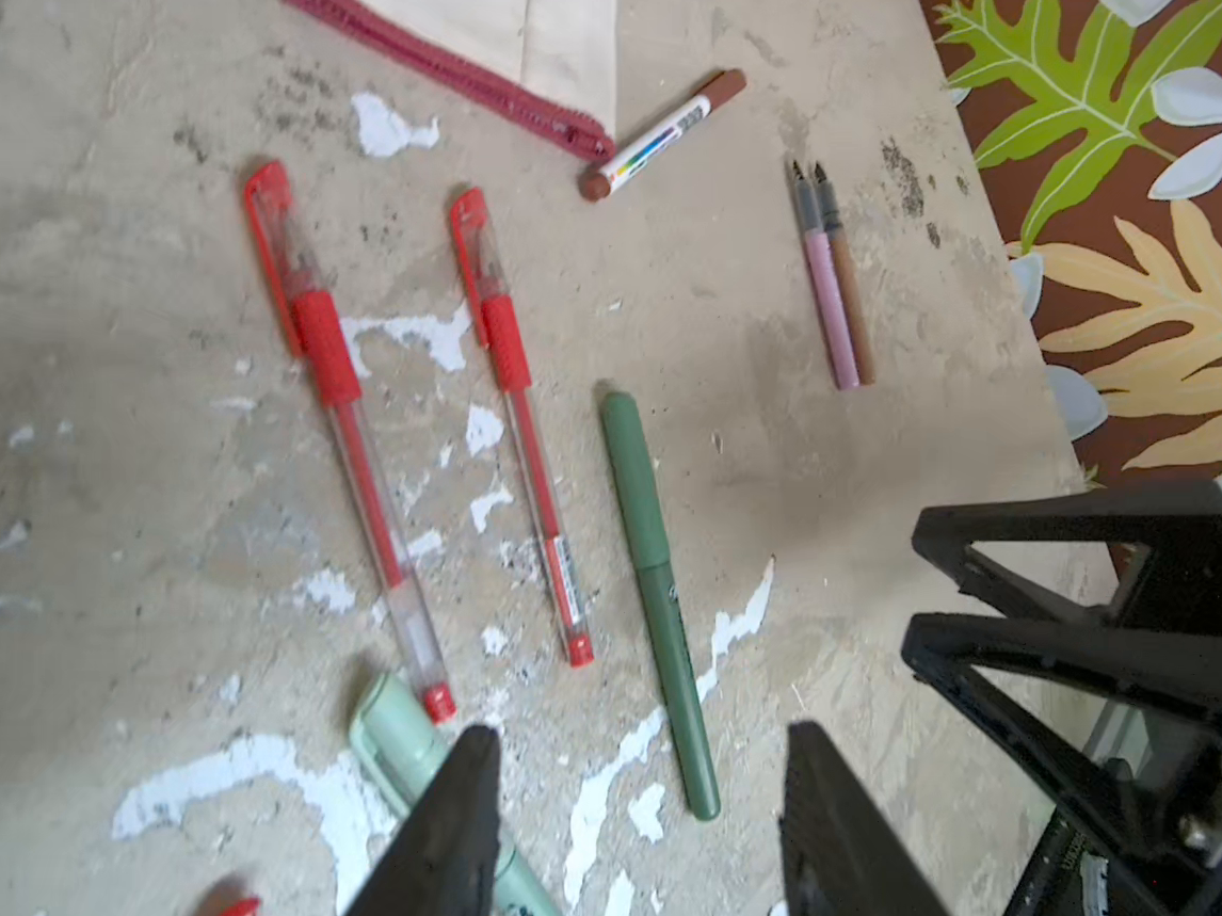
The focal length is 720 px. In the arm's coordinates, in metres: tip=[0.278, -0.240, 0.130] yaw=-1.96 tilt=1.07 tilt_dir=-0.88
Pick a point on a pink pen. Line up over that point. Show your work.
Pink pen: at (826, 293)
Spot straight below the gripper: (320, 748)
Offset right in the image ≈ 0.222 m
Offset up in the image ≈ 0.191 m
Image right, in the arm's axes = (cos(yaw), sin(yaw)) = (cos(-1.96), sin(-1.96)) = (-0.379, -0.925)
Image up, in the arm's axes = (-sin(yaw), cos(yaw)) = (0.925, -0.379)
Move = offset right × image right + offset up × image up = 0.222 × (-0.379, -0.925) + 0.191 × (0.925, -0.379) = (0.093, -0.278) m
New position = tip + move = (0.278, -0.240) + (0.093, -0.278) = (0.371, -0.518) m
Length of the move = √(0.093² + (-0.278)²) = 0.293 m
Lined up before the move (within 0.02 m)? 0.293 ≥ 0.02, so no
